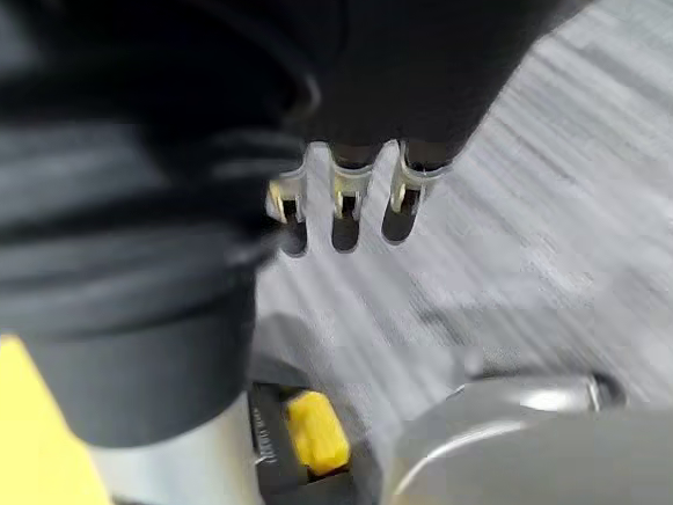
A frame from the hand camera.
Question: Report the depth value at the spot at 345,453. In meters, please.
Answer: 0.520 m or so.

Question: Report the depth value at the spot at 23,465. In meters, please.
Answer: 0.222 m or so.

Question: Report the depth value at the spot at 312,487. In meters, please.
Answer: 0.440 m or so.

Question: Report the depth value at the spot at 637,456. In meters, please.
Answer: 0.188 m or so.

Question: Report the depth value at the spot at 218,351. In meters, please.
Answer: 0.062 m or so.

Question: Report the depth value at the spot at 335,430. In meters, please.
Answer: 0.531 m or so.

